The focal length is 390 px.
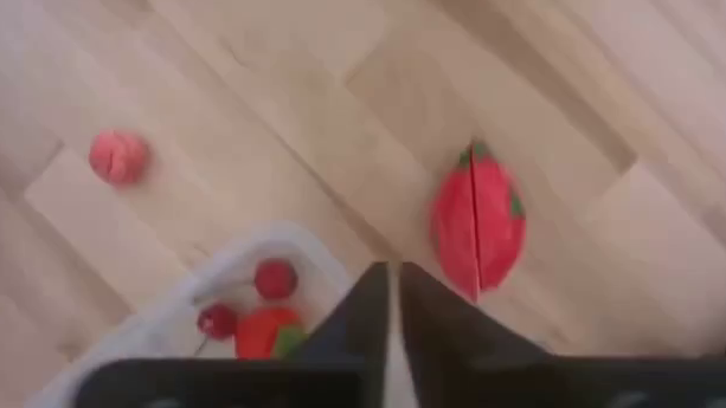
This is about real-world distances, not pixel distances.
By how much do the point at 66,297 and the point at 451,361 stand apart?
9.88 inches

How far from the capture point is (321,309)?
0.728ft

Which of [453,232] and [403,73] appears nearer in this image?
[453,232]

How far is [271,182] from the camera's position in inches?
8.65

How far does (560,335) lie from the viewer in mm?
221

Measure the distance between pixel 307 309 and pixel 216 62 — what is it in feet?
0.49

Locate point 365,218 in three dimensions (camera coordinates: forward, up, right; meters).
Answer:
(0.220, -0.008, 0.001)

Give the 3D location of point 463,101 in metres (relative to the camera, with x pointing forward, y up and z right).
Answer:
(0.217, 0.058, 0.057)

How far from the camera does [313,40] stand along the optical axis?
21.7 cm

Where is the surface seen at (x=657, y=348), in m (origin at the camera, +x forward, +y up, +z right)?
(0.221, -0.084, 0.172)

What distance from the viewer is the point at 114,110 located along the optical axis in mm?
220

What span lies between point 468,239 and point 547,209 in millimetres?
69

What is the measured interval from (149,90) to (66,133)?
0.06 m

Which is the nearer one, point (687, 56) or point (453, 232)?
point (453, 232)

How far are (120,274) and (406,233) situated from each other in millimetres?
169

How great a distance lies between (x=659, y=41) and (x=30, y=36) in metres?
0.36

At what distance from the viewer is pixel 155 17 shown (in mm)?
217

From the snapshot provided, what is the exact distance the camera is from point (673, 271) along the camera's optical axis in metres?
0.22

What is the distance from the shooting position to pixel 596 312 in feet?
0.72

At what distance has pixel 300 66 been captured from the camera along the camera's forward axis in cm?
21.7

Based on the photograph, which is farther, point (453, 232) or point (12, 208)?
point (12, 208)
